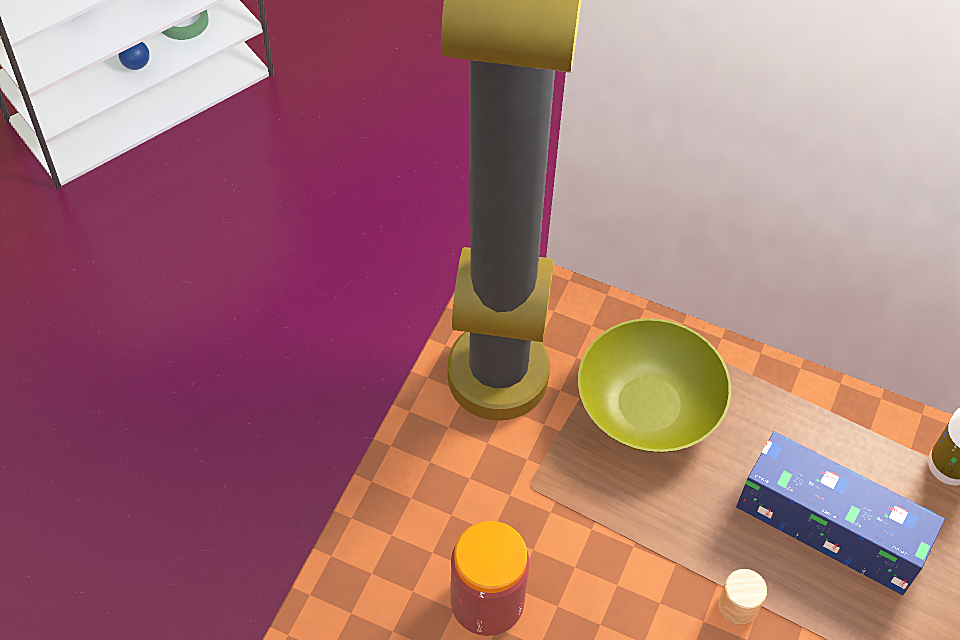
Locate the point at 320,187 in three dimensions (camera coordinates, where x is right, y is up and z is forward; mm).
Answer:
(-318, 264, 2917)

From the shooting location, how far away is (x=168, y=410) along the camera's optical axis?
2.64 metres

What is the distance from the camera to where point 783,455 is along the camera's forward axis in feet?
5.21

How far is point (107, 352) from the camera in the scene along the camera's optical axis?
2.70 m

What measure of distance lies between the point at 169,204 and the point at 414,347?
1.929 feet

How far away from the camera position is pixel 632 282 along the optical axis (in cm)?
230.1

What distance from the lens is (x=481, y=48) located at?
3.572ft

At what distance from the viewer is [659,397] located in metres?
1.71

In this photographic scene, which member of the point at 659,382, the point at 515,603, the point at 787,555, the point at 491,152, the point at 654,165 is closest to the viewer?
the point at 491,152

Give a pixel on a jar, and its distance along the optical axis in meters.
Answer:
(489, 578), 1.449 meters

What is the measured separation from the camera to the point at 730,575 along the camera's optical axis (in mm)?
1544

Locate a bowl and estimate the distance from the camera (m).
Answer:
(654,385), 1.717 m

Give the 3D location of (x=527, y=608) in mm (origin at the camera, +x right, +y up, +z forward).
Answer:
(51, -310, 1572)

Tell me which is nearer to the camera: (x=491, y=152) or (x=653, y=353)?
(x=491, y=152)

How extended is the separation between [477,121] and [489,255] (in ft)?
0.74

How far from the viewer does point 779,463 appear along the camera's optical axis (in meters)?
1.58

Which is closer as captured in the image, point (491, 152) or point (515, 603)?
point (491, 152)

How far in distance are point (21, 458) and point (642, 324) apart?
1347mm

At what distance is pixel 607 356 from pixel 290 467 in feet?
3.35
